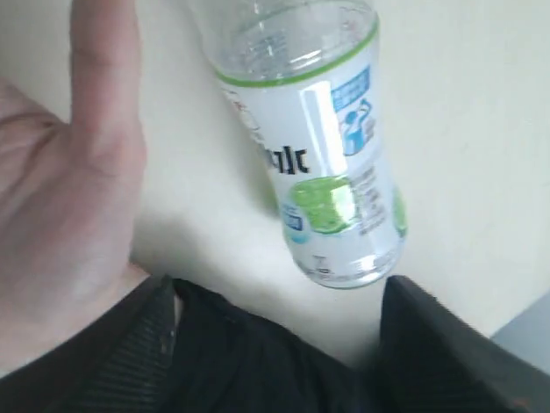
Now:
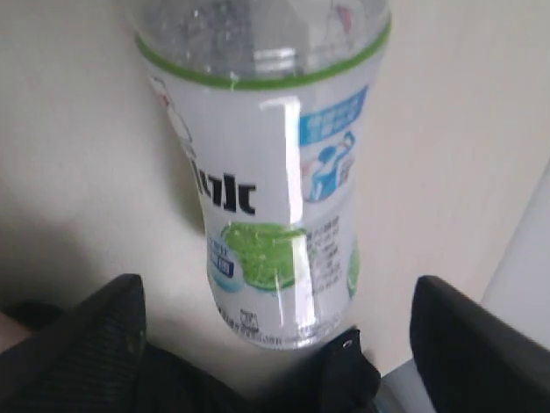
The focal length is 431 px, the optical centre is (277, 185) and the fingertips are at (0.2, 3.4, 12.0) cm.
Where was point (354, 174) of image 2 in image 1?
[379, 133]
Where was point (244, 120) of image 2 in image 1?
[290, 104]
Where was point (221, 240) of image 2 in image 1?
[289, 200]
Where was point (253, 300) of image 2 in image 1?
[321, 245]
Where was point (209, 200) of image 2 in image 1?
[276, 171]
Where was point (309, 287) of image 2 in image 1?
[361, 226]
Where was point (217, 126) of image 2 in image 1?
[273, 112]
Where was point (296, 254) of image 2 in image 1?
[346, 198]
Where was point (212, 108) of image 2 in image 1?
[269, 101]
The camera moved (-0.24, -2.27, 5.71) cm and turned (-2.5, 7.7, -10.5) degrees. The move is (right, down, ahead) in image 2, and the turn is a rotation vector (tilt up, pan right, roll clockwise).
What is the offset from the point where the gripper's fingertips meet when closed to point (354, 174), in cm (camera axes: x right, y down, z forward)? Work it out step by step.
In image 1: (379, 133)
Lens distortion: small
Without the rotation = (379, 133) rotated by (2.5, -7.7, 10.5) degrees = (329, 129)
Shift in y = 129 - 174 = -45 px
Pixels from centre = 129 - 185 = -56 px
Depth = (focal length × move down - pixels from centre × move ahead) / shift = (431 × (-2.27) - (-56) × 5.71) / (-45) = (-978.37 - (-319.76)) / (-45) = -658.61 / (-45) = 14.6 cm
Right of the camera = (x - centre x) × depth / focal length = (354 - 277) × 14.6 / 431 = 2.6 cm
Down from the camera = (y - centre y) × depth / focal length = (174 - 185) × 14.6 / 431 = -0.4 cm
Offset = (right, down, depth) - fingertips = (2.6, -0.4, 14.6) - (0.2, 3.4, 12.0) = (2.4, -3.8, 2.6) cm
Between the fingers? no
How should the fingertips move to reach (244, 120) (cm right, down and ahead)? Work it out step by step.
In image 1: (290, 104)
Lens distortion: small
Without the rotation = (290, 104) rotated by (2.5, -7.7, 10.5) degrees = (249, 83)
Shift in y = 83 - 120 = -37 px
Pixels from centre = 83 - 185 = -102 px
Depth = (focal length × move down - pixels from centre × move ahead) / shift = (431 × (-2.27) - (-102) × 5.71) / (-37) = (-978.37 - (-582.42)) / (-37) = -395.95 / (-37) = 10.7 cm
Right of the camera = (x - centre x) × depth / focal length = (244 - 277) × 10.7 / 431 = -0.8 cm
Down from the camera = (y - centre y) × depth / focal length = (120 - 185) × 10.7 / 431 = -1.6 cm
Offset = (right, down, depth) - fingertips = (-0.8, -1.6, 10.7) - (0.2, 3.4, 12.0) = (-1.0, -5.0, -1.3) cm
Between the fingers? no
